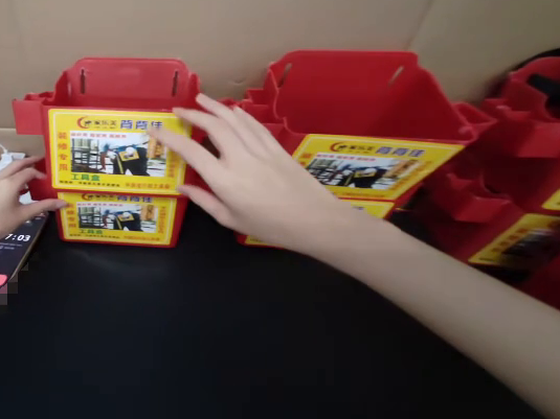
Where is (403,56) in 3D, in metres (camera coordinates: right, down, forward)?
(0.121, -0.199, 0.380)

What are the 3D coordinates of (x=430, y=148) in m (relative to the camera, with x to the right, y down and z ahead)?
(0.117, -0.072, 0.358)

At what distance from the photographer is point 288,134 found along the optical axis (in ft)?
1.038

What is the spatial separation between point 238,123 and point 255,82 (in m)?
0.179

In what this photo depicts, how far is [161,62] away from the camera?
317 mm

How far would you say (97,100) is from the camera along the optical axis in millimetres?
322

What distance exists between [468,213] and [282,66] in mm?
286

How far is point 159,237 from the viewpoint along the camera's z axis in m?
0.397

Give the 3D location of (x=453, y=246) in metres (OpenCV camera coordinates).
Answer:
(0.174, 0.042, 0.533)

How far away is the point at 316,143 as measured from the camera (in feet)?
1.057

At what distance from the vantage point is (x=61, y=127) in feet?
0.778

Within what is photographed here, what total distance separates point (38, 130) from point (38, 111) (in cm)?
2.4

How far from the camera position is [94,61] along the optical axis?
288mm

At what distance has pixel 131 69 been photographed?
30.9cm

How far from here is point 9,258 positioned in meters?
0.326
